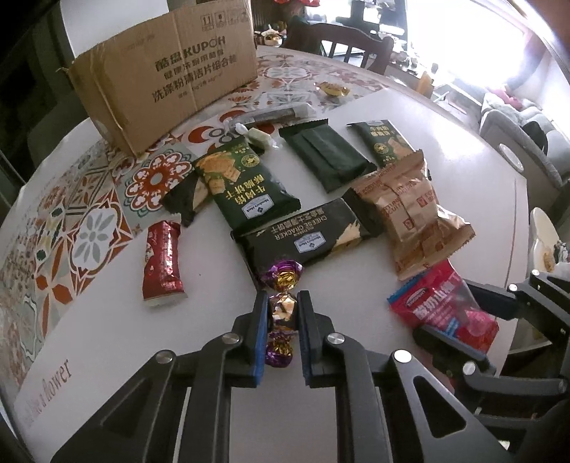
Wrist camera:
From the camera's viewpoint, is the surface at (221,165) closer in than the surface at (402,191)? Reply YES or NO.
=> NO
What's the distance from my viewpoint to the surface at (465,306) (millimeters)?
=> 98 millimetres
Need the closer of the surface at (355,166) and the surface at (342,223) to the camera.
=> the surface at (342,223)
